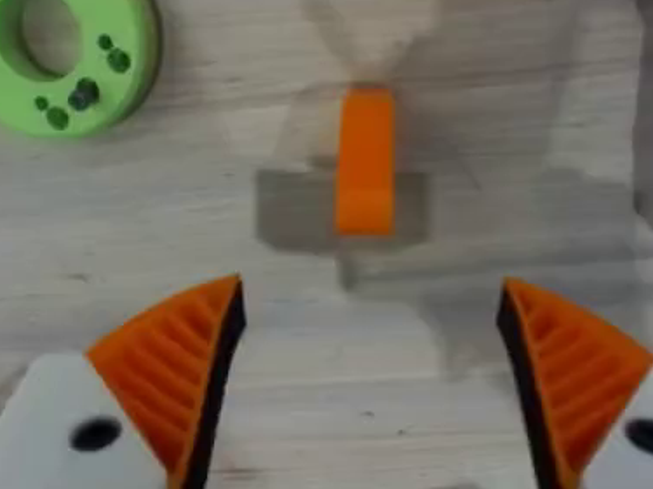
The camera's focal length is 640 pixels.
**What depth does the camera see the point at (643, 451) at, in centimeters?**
roughly 11 centimeters

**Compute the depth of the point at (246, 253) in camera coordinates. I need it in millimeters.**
roughly 316 millimeters

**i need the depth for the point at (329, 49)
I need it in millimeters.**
roughly 281 millimeters

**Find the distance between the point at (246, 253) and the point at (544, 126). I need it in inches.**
roughly 6 inches

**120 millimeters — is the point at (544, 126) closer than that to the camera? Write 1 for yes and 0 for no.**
0

